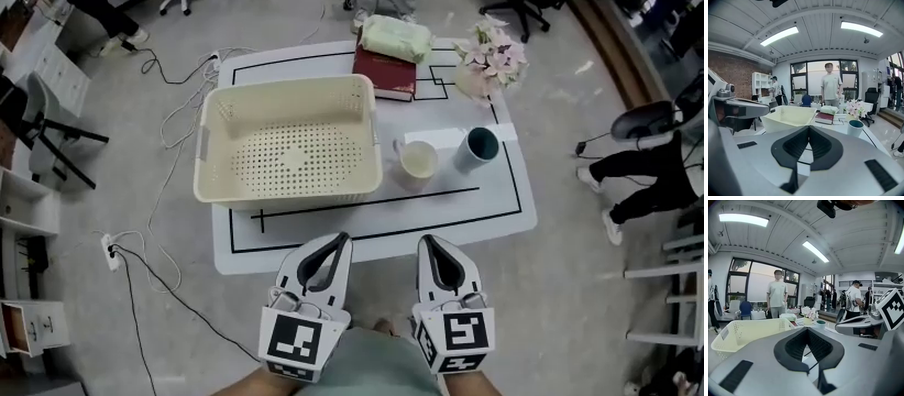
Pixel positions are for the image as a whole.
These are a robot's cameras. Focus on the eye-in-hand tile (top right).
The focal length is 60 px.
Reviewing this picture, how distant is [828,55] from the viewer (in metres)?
2.211

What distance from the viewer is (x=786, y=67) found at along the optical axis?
2885 millimetres

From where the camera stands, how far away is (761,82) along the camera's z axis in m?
2.354

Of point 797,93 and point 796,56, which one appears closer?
point 796,56

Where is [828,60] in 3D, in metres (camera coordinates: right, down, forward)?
(1.071, -1.833, 2.491)

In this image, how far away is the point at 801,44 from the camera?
6.100 feet

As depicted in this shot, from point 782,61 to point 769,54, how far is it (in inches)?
30.09

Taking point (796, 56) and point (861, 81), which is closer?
point (861, 81)

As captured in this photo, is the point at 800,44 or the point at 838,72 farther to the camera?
the point at 838,72

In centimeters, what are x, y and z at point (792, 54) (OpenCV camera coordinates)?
(-71.9, -216.8, 255.2)

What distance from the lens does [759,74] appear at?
2.131 m

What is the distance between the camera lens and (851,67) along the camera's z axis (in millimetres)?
2214

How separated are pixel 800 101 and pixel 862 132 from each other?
245.8cm

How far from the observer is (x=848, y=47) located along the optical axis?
1.654m

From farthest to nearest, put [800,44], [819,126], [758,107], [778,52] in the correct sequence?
1. [778,52]
2. [800,44]
3. [819,126]
4. [758,107]

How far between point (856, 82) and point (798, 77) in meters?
3.051

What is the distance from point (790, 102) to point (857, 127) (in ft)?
9.250

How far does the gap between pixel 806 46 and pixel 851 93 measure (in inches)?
120.99

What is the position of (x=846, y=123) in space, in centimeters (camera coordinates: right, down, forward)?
(34.1, 21.9, 41.5)

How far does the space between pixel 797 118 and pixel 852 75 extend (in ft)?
10.590

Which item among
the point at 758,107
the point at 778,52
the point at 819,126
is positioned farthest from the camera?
the point at 778,52

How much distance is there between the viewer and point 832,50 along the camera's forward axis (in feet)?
6.648

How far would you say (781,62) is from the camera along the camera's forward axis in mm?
2904
